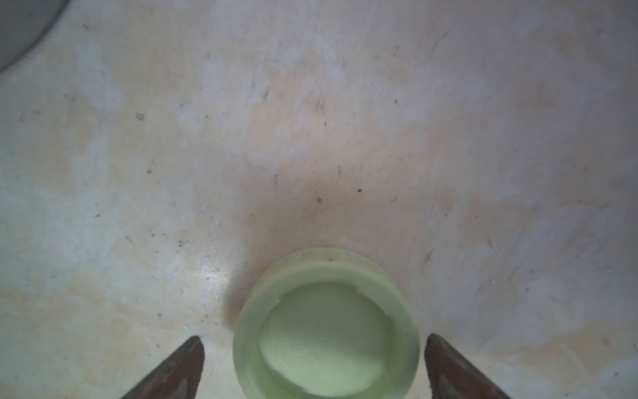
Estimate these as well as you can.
From the fingertips, how far forward (along the gripper axis) is the green lid at [326, 325] in centimetres? Just the number.
0.7

what's the side-to-side gap from the fingers to the green lid at [326, 325]
Answer in centimetres. Just the number. Count left as positive.
-0.4

